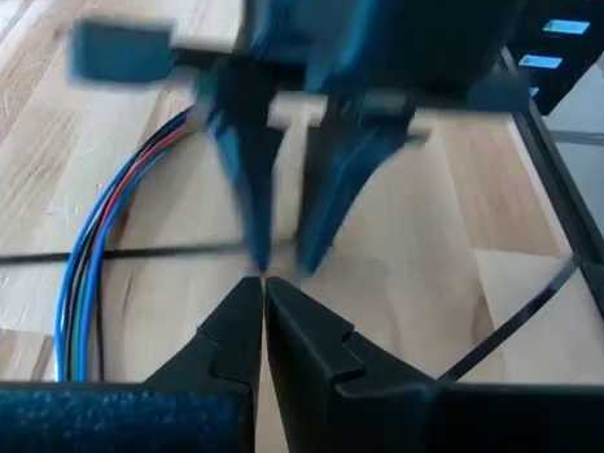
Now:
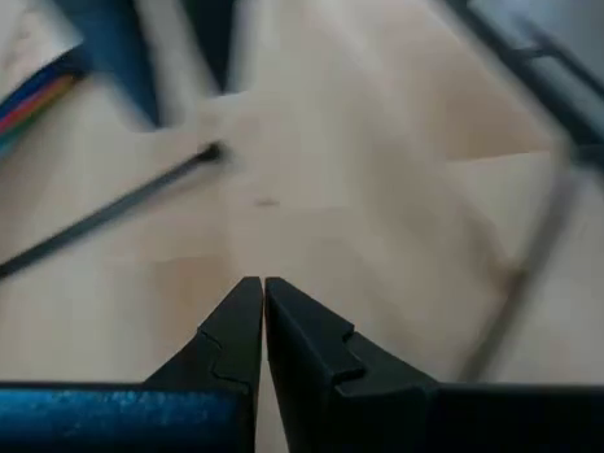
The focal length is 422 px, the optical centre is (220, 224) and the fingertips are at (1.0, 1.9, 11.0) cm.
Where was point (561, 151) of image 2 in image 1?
[563, 261]
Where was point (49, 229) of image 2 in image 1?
[173, 239]
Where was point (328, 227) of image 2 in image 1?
[373, 279]
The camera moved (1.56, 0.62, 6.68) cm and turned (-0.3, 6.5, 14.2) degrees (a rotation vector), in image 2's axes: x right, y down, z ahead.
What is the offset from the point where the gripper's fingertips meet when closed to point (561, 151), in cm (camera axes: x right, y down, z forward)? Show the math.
Match in image 1: (563, 261)
Lens distortion: small
Without the rotation = (563, 261) rotated by (0.3, -6.5, -14.2) degrees = (489, 183)
Shift in x = 489 - 561 = -72 px
Pixels from centre = 489 - 220 = 269 px
Depth = (focal length × move right - pixels from centre × move ahead) / shift = (422 × 1.56 - 269 × 6.68) / (-72) = (658.32 - 1796.92) / (-72) = -1138.6 / (-72) = 15.8 cm
Right of the camera ≈ 13.0 cm
Down from the camera ≈ -2.8 cm
From the fingertips = (right, down, depth) - fingertips = (13.0, -2.8, 15.8) - (1.0, 1.9, 11.0) = (12.0, -4.7, 4.8) cm
Would closing now pinch that exact spot? no
